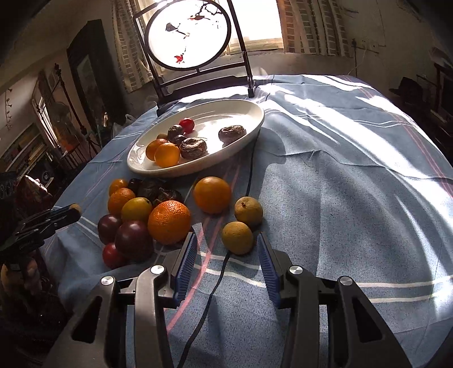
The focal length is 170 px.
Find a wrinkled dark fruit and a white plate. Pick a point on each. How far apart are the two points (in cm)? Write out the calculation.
Wrinkled dark fruit: pixel (228, 134), depth: about 24.6 cm
White plate: pixel (211, 117), depth: about 35.5 cm
Gap across the image: about 8.9 cm
Depth gap = 35.5 - 24.6 = 10.9 cm
Distance = sqrt(gap across the image^2 + depth gap^2) = sqrt(8.9^2 + 10.9^2) = 14.1 cm
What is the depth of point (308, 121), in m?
0.28
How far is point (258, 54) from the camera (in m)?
0.91
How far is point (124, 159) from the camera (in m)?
0.36
